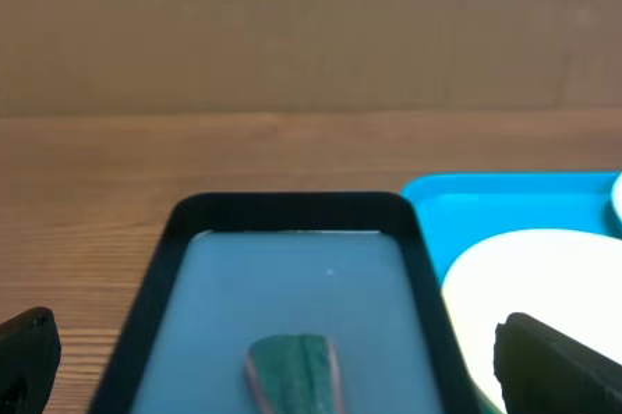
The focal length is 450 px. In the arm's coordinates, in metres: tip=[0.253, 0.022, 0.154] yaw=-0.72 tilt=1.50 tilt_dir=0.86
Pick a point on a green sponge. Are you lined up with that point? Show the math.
Green sponge: at (292, 360)
Where the gripper would land if lowered straight down: below the image
Error right in the image ~ 0.002 m
Error up in the image ~ 0.095 m
Image right, in the arm's axes = (cos(yaw), sin(yaw)) = (cos(-0.72), sin(-0.72)) = (0.752, -0.659)
Image up, in the arm's axes = (-sin(yaw), cos(yaw)) = (0.659, 0.752)
Move = error right * image right + error up * image up = 0.002 * (0.752, -0.659) + 0.095 * (0.659, 0.752) = (0.064, 0.070) m
New position = tip + move = (0.253, 0.022) + (0.064, 0.070) = (0.317, 0.092) m
Length of the move = sqrt(0.064**2 + 0.070**2) = 0.095 m
Lined up (within 0.02 m)? 0.095 >= 0.02, so no
